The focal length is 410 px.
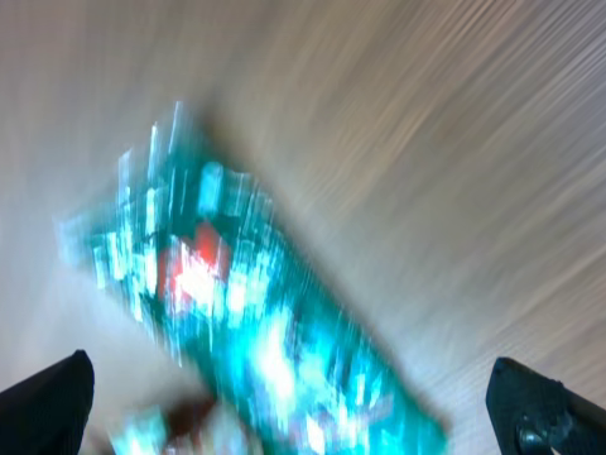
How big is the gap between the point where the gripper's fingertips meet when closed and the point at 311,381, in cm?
22.8

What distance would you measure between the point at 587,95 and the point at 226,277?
0.238 metres

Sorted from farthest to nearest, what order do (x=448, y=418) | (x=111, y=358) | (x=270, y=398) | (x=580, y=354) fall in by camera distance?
(x=111, y=358) → (x=270, y=398) → (x=448, y=418) → (x=580, y=354)

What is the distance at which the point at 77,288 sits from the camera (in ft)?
1.083

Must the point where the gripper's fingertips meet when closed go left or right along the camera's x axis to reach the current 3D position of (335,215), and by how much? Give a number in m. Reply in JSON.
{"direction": "right", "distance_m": 0.023}

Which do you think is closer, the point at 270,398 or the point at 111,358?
the point at 270,398

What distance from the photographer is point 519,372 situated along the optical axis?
0.084 metres

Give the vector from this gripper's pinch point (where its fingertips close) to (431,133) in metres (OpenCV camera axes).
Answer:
(0.075, -0.087, 0.137)

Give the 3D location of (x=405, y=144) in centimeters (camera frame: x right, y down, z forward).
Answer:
(5.9, -4.8, 23.7)

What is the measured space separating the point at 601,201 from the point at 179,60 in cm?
25.4

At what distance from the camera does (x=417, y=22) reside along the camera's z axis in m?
0.213

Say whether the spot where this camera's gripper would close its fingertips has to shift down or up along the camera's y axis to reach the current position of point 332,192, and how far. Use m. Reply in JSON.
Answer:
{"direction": "up", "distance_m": 0.056}

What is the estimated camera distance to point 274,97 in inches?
9.53

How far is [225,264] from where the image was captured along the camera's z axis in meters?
0.288

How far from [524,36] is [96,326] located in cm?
36.4

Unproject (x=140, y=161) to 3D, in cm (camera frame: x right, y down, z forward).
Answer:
(-11.1, -4.5, 27.5)

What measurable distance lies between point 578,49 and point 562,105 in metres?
0.026

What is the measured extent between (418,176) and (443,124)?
3.2 cm

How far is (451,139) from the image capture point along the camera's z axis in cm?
23.0

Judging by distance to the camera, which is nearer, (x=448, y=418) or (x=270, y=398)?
(x=448, y=418)

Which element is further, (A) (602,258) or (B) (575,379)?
(B) (575,379)

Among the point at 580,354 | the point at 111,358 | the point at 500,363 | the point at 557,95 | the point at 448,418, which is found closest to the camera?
the point at 500,363

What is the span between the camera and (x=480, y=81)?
217 millimetres

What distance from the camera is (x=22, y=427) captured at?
0.069 meters

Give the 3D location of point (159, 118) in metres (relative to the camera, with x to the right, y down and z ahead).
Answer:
(-0.093, -0.071, 0.262)

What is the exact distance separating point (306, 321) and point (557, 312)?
158 millimetres

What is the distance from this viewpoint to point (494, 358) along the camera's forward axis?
10.78 inches
